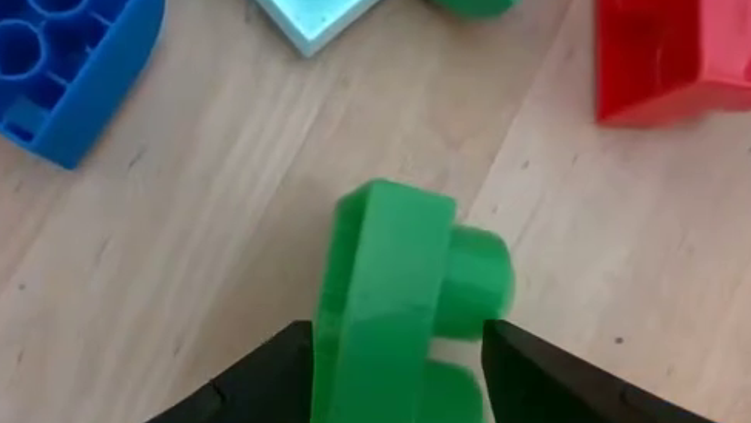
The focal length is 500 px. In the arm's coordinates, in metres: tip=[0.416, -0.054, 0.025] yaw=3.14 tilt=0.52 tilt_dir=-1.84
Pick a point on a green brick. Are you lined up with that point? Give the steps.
Green brick: at (386, 337)
Going straight down, the gripper lands at: (397, 339)
Error right in the image ≈ -0.005 m
Error up in the image ≈ 0.001 m
Image right, in the arm's axes = (cos(yaw), sin(yaw)) = (cos(3.14), sin(3.14)) = (-1.000, 0.002)
Image up, in the arm's axes = (-sin(yaw), cos(yaw)) = (-0.002, -1.000)
Move = error right × image right + error up × image up = -0.005 × (-1.000, 0.002) + 0.001 × (-0.002, -1.000) = (0.005, -0.001) m
New position = tip + move = (0.416, -0.054) + (0.005, -0.001) = (0.421, -0.055) m
Length of the move = √(0.005² + (-0.001)²) = 0.005 m
Lined up (within 0.02 m)? 0.005 < 0.02, so yes
